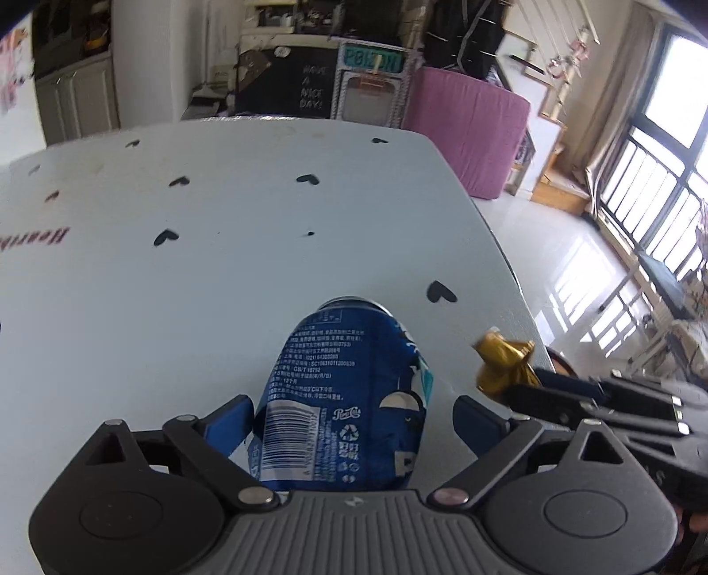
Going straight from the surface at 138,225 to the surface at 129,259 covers 55 mm.
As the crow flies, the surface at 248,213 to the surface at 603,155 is 3007 mm.
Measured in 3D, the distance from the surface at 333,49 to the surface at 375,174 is 1711 mm.
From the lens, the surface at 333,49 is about 1412 mm away.
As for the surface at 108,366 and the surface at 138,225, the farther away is the surface at 138,225.
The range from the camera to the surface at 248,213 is 305 mm.
